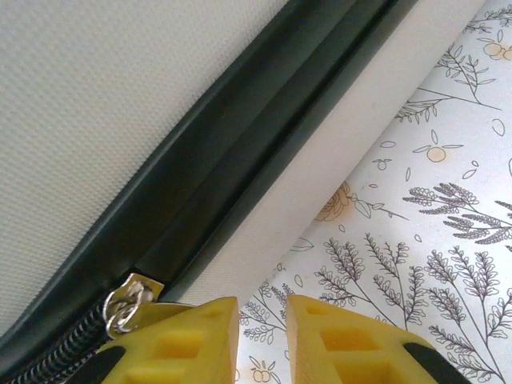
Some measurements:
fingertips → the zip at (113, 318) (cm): 4
